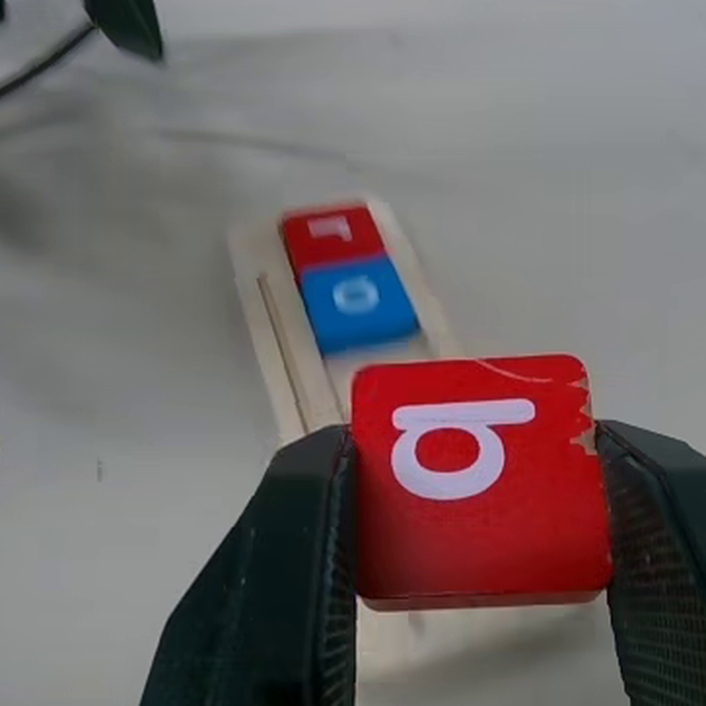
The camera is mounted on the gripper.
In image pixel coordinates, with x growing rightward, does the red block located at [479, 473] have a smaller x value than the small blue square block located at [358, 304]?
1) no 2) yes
1)
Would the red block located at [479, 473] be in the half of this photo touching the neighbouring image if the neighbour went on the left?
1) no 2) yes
1)
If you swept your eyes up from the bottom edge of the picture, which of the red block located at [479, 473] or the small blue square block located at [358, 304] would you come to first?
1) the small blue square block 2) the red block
2)
